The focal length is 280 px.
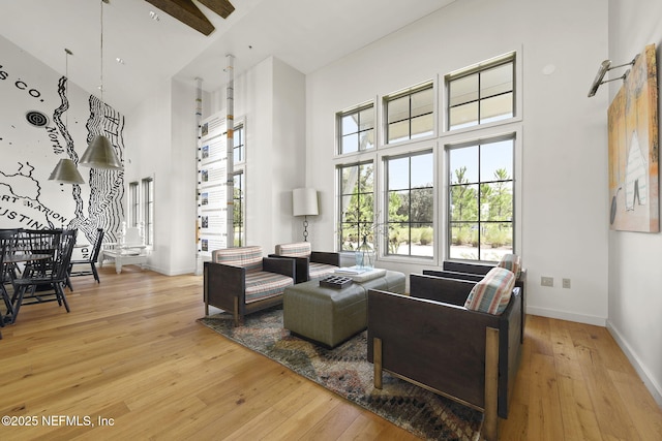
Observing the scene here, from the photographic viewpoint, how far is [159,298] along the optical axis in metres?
3.98

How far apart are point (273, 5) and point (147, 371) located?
454 cm

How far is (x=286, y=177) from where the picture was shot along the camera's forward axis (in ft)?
16.6

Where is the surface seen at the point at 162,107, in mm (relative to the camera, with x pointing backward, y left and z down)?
(-6102, 3702, -2483)

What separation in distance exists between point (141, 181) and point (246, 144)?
3583mm

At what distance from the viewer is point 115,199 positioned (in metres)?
7.50

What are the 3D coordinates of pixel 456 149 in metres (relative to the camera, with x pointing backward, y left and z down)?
(-3.79, -1.72, -0.98)

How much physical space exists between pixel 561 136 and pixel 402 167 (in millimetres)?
1918

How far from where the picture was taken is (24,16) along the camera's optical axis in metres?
5.08

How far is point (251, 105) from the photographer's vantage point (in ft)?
17.5

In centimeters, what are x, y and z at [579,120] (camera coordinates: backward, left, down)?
(-287, -257, -104)

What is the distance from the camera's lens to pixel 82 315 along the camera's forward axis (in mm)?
3281

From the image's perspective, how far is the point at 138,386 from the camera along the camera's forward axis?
1848mm

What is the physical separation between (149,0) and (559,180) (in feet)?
18.4

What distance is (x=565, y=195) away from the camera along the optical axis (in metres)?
2.94

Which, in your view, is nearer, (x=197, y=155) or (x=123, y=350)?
(x=123, y=350)

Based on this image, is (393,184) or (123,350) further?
(393,184)

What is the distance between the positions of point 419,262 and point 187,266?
16.1 feet

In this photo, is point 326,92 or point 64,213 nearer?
point 326,92

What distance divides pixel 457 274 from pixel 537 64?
2.60 metres

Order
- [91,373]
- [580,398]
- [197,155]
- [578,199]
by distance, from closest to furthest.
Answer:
1. [580,398]
2. [91,373]
3. [578,199]
4. [197,155]

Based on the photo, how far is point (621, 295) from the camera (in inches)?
93.9

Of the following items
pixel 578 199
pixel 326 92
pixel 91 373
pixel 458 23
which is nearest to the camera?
pixel 91 373
